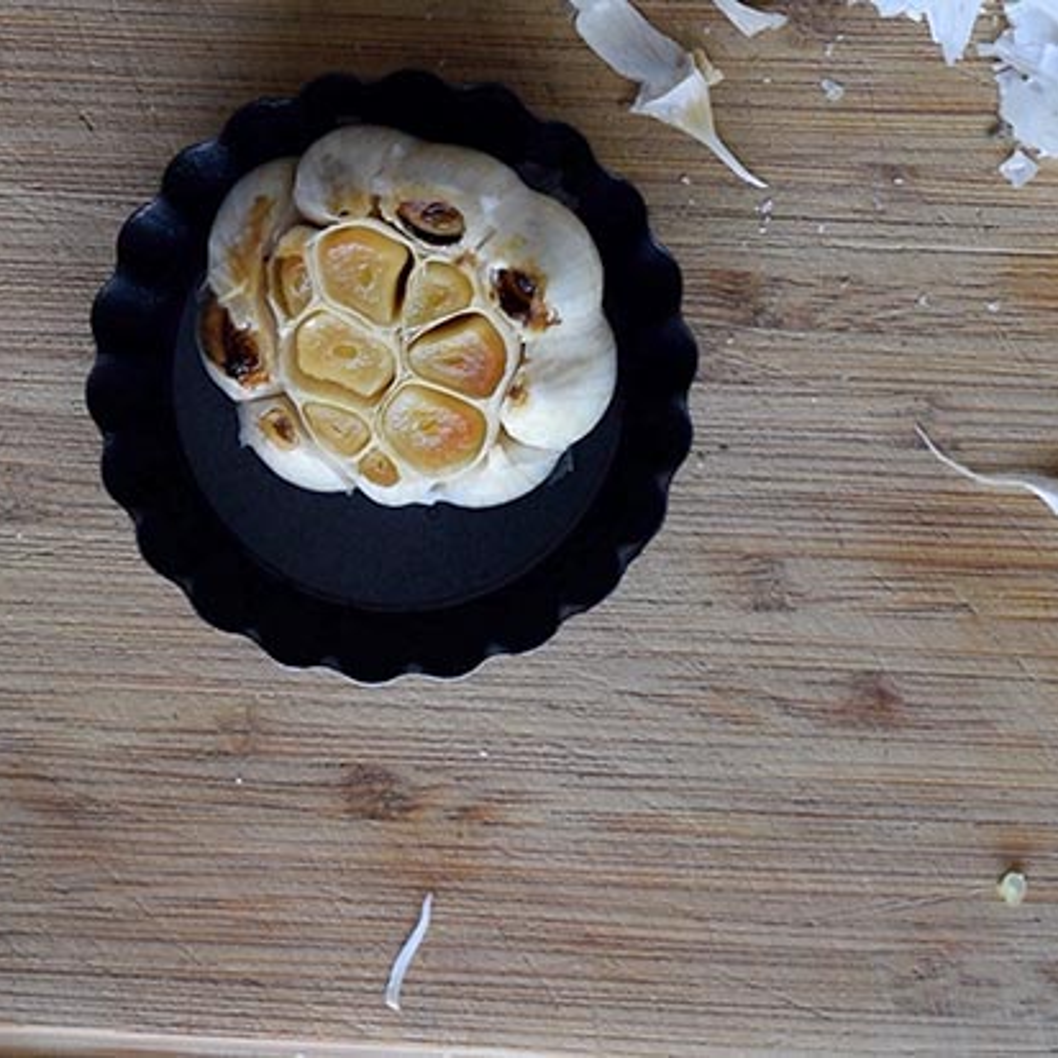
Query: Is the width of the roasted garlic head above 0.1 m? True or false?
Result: False.
